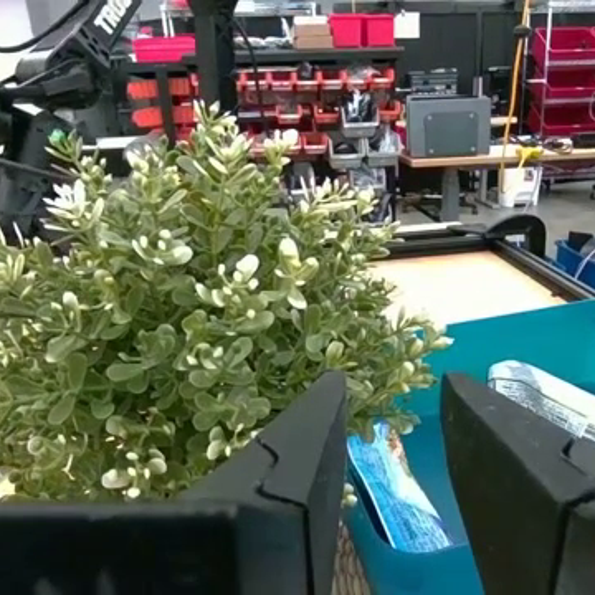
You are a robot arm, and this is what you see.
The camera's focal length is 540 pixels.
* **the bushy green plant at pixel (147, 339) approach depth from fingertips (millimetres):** 50
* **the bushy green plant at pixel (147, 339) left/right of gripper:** left
